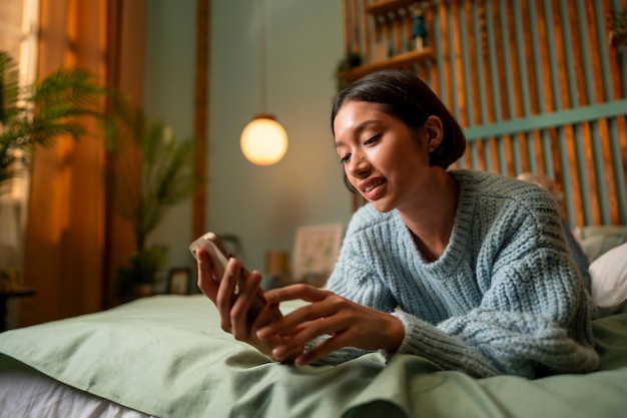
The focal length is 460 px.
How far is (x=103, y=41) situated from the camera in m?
2.92

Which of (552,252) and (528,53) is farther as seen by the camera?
(528,53)

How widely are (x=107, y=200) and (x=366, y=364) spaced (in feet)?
8.58

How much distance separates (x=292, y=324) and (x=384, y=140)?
365mm

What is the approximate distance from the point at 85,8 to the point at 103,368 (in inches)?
107

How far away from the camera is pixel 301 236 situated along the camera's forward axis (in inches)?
122

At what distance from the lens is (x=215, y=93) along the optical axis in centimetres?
371

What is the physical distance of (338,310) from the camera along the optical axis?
0.61m

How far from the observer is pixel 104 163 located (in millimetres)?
2816

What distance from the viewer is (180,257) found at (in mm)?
3516

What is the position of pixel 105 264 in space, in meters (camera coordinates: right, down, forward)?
(-1.30, 0.34, 2.85)

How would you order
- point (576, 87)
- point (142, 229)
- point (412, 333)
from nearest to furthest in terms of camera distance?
point (412, 333)
point (576, 87)
point (142, 229)

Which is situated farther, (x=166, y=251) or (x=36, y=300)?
(x=166, y=251)

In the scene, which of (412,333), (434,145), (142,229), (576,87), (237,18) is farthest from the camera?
(237,18)

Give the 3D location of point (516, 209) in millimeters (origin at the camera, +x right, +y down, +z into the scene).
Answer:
(342, 0, 769)

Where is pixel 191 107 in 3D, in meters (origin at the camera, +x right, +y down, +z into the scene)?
(-0.99, -0.82, 3.70)

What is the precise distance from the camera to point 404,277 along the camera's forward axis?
93 cm

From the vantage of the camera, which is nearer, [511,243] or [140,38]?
[511,243]

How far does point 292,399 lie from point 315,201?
2.55 m

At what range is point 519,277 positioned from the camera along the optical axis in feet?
2.32

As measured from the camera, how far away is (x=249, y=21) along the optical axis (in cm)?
362

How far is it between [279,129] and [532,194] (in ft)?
7.52

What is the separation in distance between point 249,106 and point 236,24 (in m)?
0.72
